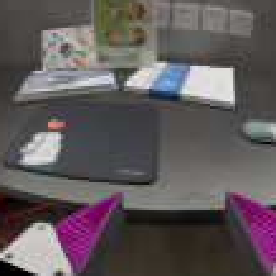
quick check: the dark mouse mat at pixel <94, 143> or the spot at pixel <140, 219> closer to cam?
The spot at pixel <140, 219>
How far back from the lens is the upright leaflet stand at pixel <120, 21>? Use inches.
Around 24.9 in
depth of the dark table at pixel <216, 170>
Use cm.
Around 35.6 cm
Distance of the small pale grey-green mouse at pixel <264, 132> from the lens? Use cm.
Around 41.1 cm
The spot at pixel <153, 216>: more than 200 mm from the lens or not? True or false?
True
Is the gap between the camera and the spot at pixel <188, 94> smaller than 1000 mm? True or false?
True
